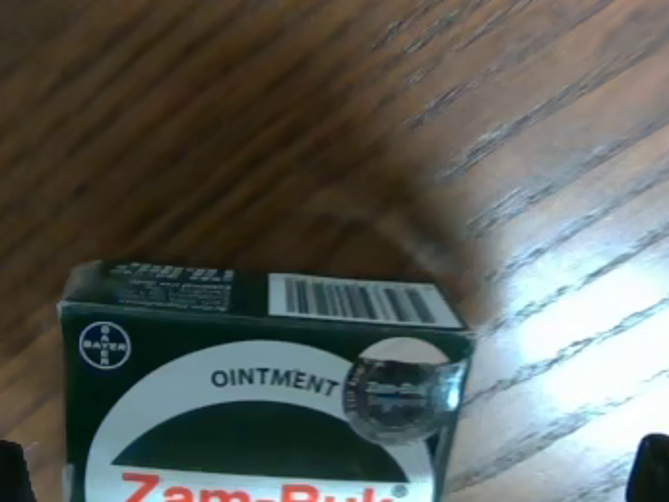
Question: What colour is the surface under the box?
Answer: Brown

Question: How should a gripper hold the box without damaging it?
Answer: Gently by its sides, without crushing it

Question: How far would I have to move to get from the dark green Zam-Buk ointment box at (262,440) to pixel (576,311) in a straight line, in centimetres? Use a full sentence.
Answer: The dark green Zam-Buk ointment box at (262,440) and pixel (576,311) sit about 6.7 centimeters from each other.

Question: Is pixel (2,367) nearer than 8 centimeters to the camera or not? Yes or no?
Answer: No.

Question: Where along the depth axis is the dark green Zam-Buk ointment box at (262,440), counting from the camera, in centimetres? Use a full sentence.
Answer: The dark green Zam-Buk ointment box at (262,440) is at a depth of 9.8 centimeters.

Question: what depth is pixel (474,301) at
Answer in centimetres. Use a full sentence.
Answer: Pixel (474,301) has a depth from the camera of 12.2 centimeters.

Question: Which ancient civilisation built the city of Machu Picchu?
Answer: The Inca

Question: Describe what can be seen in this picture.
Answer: A box of Bayer ointment sits on a wooden surface with a visible grain, and its lower part is cut off by the bottom of the picture. It has a barcode on its top side and a shiny round seal near one corner. Bright light reflects off the wood on the right, and dark gripper tips show at the lower left and right edges.

